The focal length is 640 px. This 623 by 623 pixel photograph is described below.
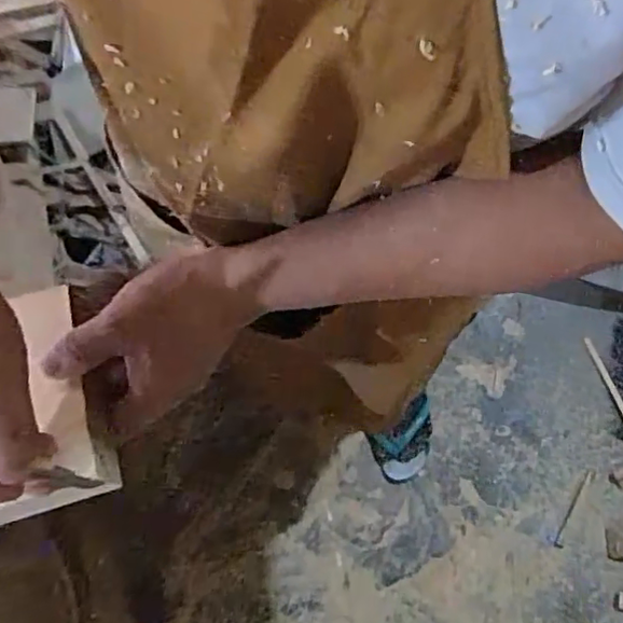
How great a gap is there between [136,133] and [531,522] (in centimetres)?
104.9

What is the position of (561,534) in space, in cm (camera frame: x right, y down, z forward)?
(46.6, 41.3, 111.7)

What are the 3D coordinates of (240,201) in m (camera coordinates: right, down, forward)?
(-0.033, -0.062, 0.377)

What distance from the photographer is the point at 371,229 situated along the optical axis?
1.254 ft

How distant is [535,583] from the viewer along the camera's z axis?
1.085 metres

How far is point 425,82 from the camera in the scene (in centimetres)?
22.5

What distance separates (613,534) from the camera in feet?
3.571

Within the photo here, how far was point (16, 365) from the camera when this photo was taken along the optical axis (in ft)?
1.127

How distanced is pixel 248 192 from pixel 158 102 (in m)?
0.070

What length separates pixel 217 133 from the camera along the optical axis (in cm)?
31.2

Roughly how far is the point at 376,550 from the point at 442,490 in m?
0.159

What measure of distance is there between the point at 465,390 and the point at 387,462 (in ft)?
0.698

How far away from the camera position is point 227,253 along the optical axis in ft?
1.323

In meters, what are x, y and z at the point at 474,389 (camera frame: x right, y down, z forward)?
(0.344, 0.161, 1.278)

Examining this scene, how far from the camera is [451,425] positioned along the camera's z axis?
1.252 m

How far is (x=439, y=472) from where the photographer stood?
121.2 centimetres
